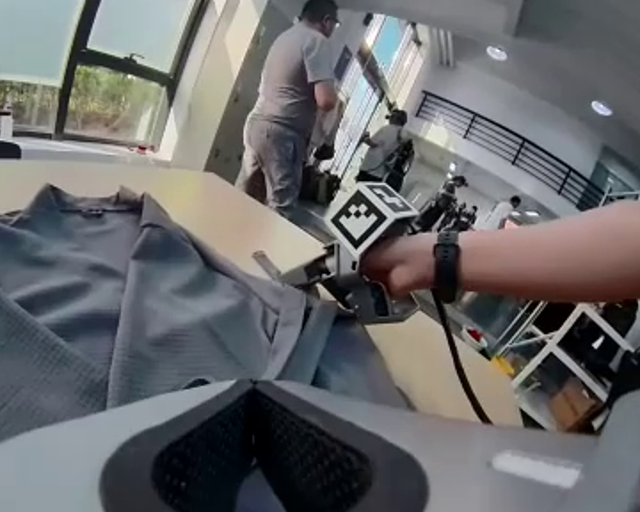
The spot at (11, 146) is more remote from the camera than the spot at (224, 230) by 270 mm.
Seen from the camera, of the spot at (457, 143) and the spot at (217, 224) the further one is the spot at (457, 143).
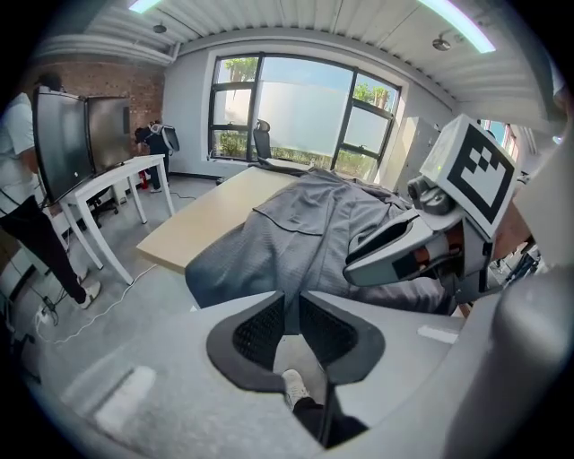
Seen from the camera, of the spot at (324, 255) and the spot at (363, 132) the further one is the spot at (363, 132).
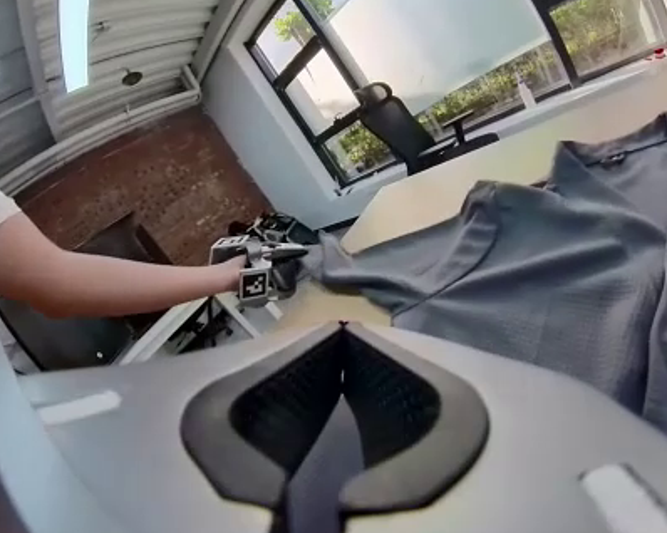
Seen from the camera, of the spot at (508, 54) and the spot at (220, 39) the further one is the spot at (220, 39).
